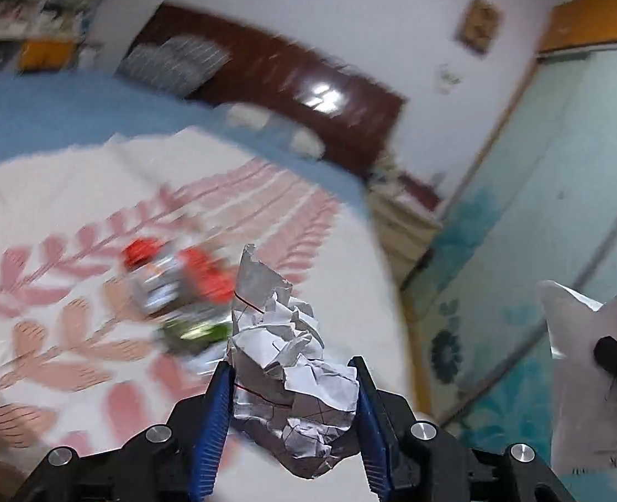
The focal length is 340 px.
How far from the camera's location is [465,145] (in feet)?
6.86

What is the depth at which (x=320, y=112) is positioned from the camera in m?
1.96

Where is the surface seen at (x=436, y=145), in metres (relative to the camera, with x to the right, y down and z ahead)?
(0.863, -0.723, 2.111)

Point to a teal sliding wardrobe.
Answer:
(593, 211)

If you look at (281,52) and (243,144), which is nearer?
(243,144)

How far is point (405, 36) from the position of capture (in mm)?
1865

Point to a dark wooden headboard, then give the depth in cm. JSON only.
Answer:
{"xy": [300, 89], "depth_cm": 193.2}

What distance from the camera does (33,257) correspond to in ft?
1.01

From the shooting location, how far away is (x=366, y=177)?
80.50 inches

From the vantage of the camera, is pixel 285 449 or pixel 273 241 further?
pixel 273 241

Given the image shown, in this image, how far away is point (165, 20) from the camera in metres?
1.79

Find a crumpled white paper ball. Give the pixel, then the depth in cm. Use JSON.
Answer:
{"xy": [289, 371], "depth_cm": 10.2}

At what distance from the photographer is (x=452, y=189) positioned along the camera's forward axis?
2207 millimetres

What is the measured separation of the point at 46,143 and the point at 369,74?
6.320 feet

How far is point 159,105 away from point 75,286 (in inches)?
52.55

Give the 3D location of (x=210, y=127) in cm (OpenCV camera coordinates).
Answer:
(-41.5, -54.6, 137.2)

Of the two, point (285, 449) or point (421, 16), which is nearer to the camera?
point (285, 449)

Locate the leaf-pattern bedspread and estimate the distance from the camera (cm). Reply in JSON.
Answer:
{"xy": [13, 266], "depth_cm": 27.5}

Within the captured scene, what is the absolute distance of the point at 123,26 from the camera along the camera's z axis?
6.020 feet

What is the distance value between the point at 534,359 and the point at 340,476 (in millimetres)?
1023

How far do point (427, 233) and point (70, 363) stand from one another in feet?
6.52
